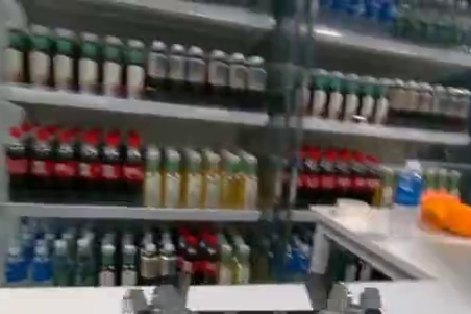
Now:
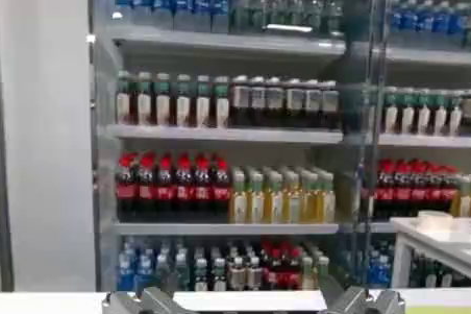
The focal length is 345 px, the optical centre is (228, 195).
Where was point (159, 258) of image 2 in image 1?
[58, 244]
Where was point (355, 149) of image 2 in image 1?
[281, 133]
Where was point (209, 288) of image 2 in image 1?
[118, 278]
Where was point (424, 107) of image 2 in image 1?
[352, 94]
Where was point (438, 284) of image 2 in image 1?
[357, 275]
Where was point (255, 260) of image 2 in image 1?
[170, 247]
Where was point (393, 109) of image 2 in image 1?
[321, 93]
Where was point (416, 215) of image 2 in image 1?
[334, 203]
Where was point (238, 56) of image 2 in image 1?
[154, 19]
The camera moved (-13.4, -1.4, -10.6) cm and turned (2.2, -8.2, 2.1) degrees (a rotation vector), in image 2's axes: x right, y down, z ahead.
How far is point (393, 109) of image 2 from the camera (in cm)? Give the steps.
Match in image 1: (321, 93)
Lens distortion: small
With the camera's turn undone = (321, 93) rotated by (-2.2, 8.2, -2.1) degrees = (371, 98)
Disparity in x = 371 - 393 = -22 px
Pixels from centre = 371 - 228 = 143 px
Depth = (focal length · move right - pixels from centre · move ahead) / disparity = (345 · (-13.4) - 143 · (-10.6)) / (-22) = (-4623 - (-1515.8)) / (-22) = -3107.2 / (-22) = 141.2 cm
